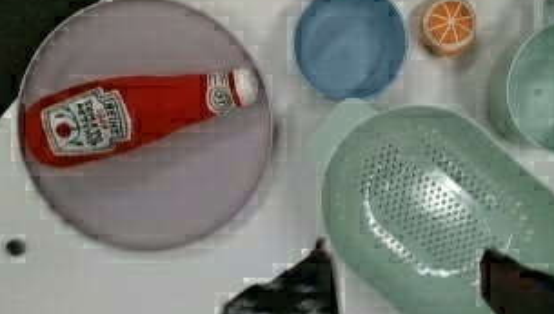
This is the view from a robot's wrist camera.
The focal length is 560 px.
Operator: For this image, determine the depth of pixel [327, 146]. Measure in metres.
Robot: around 0.557 metres
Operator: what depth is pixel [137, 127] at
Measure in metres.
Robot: around 0.536 metres
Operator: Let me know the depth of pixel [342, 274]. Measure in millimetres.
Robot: around 571 millimetres
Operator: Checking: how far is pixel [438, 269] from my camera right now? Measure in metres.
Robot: around 0.520 metres
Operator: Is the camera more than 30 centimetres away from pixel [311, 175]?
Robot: yes
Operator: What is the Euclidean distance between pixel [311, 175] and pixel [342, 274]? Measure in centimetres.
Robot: around 10.8 centimetres
